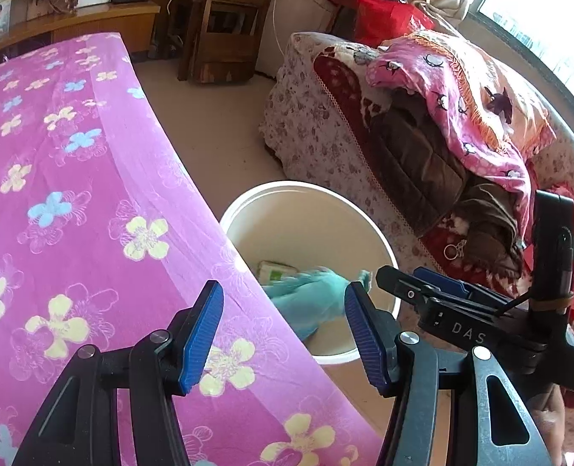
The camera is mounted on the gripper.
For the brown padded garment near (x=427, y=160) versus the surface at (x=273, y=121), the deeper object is the surface at (x=273, y=121).
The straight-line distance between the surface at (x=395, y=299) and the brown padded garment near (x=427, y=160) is 13.1 inches.
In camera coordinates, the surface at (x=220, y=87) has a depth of 46.8 inches.
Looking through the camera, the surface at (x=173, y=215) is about 7.5 inches away.
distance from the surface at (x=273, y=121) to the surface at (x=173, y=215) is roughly 30.8 inches
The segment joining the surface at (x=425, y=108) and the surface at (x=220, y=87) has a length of 43.0 inches.
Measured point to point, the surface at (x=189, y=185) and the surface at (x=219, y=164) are 27.7 inches apart.
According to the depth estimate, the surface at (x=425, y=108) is 18.0 inches from the camera.
